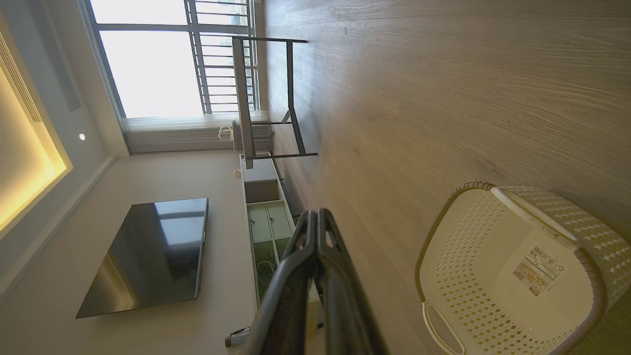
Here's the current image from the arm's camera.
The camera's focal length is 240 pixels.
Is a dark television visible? Yes.
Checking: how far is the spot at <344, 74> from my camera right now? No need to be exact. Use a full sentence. The spot at <344, 74> sits 1.1 meters from the camera.
